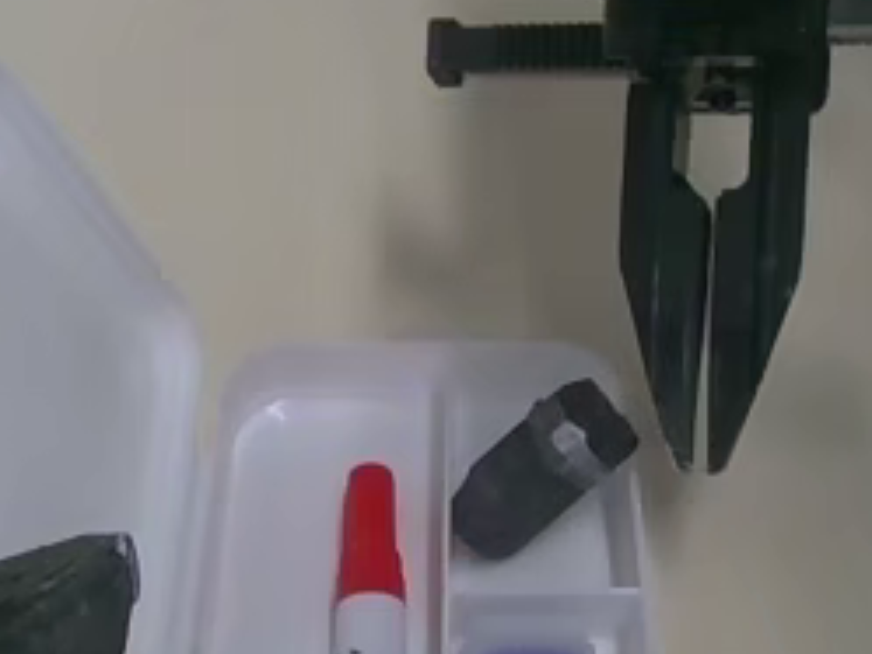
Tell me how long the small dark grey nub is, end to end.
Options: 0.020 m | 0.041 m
0.041 m
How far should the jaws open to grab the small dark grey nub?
0.019 m
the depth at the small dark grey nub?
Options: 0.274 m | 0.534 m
0.274 m
